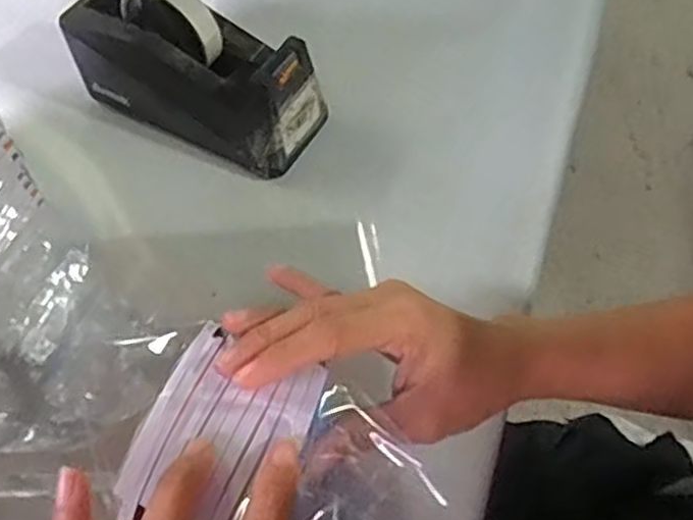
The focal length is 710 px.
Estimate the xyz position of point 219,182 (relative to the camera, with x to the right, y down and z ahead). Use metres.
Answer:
(-0.099, -0.061, 0.540)

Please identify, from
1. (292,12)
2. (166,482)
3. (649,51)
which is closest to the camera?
(166,482)

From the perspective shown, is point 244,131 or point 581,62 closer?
point 244,131

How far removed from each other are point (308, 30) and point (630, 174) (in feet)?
3.499

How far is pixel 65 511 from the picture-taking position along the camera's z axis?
26.2 centimetres

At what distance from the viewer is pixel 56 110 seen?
1.901 ft

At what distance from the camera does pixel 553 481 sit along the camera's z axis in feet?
1.772

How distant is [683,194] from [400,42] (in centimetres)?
106.0

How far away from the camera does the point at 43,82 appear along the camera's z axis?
595 millimetres

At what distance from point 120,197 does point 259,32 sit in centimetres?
21.8

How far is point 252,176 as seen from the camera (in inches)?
21.06

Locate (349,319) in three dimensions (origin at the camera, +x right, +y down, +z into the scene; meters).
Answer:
(0.000, 0.024, 0.318)

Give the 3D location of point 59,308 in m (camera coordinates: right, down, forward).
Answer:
(-0.198, 0.032, 0.484)

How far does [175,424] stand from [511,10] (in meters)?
0.526

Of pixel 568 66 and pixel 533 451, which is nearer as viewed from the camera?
pixel 533 451

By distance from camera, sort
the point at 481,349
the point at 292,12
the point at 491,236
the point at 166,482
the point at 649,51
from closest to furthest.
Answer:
1. the point at 166,482
2. the point at 481,349
3. the point at 491,236
4. the point at 292,12
5. the point at 649,51

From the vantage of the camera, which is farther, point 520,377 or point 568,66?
point 568,66

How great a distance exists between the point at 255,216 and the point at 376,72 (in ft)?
0.685

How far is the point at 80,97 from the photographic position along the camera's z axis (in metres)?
0.584

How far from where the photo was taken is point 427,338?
0.322m

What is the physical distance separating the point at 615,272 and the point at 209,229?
104.1 cm

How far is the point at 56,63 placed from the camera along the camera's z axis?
1.983 feet

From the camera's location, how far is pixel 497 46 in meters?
0.658
